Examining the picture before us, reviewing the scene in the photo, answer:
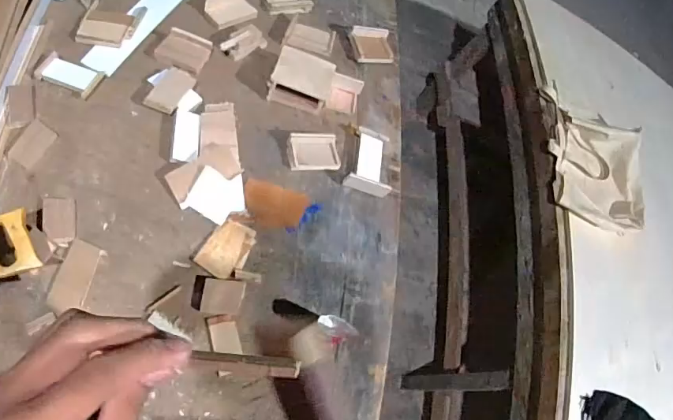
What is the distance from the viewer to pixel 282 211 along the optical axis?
790 mm

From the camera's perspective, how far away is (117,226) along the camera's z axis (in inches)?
27.22

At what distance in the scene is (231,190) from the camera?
751mm

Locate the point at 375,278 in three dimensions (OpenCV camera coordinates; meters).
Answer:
(0.067, 0.112, 0.811)

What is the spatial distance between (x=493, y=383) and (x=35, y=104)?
1212 millimetres

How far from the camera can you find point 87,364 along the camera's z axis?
0.18 metres

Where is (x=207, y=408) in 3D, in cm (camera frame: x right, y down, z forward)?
(-17.8, 28.4, 64.1)

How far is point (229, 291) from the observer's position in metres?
0.71

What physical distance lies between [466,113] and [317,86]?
97.8 centimetres

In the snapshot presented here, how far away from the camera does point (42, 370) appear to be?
175 millimetres

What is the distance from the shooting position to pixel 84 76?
2.411 feet

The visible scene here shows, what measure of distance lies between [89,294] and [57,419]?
20.82 inches

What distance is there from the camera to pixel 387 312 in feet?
2.61

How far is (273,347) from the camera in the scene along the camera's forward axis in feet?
2.39

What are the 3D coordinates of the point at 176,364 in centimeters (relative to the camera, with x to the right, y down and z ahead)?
(-7.1, 7.0, 20.4)
